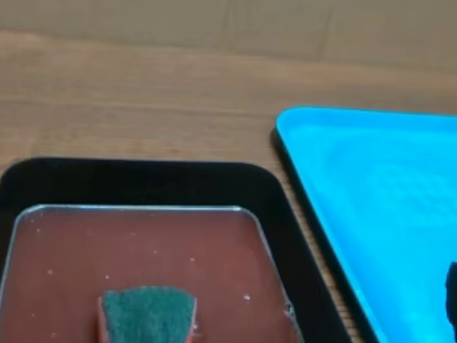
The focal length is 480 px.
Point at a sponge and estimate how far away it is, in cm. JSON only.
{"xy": [145, 314], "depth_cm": 24.5}
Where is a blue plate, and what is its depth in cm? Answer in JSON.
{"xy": [431, 186], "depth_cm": 44.3}
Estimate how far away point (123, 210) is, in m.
0.34
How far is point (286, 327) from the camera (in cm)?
28.5
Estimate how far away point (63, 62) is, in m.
0.53
